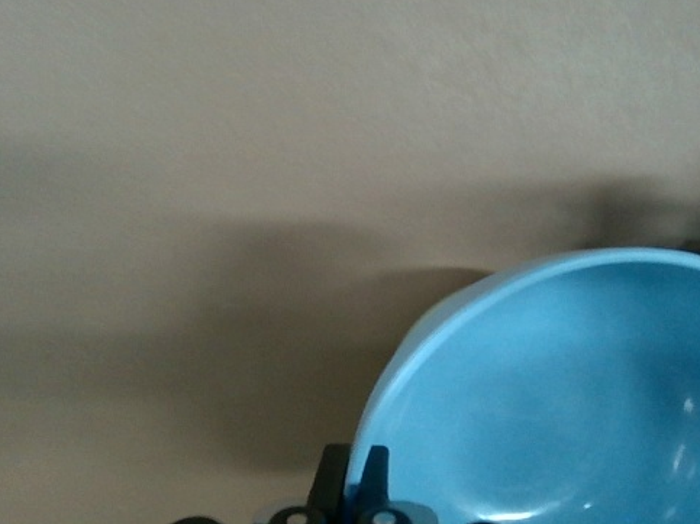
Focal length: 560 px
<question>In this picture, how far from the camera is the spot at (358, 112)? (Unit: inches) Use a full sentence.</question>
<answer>Measured from the camera, the spot at (358, 112) is 10.3 inches away.</answer>
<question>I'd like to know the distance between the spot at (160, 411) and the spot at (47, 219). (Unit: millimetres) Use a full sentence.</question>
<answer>The Euclidean distance from the spot at (160, 411) to the spot at (47, 219) measures 105 millimetres.</answer>
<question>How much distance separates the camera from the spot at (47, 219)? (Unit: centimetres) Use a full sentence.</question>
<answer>Looking through the camera, the spot at (47, 219) is about 25.5 centimetres away.</answer>
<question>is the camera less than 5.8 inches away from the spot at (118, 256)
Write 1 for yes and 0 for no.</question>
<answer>0</answer>
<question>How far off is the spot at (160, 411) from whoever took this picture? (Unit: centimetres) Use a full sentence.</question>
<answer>Measured from the camera, the spot at (160, 411) is 28.6 centimetres away.</answer>
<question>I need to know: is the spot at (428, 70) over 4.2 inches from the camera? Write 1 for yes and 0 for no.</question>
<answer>1</answer>
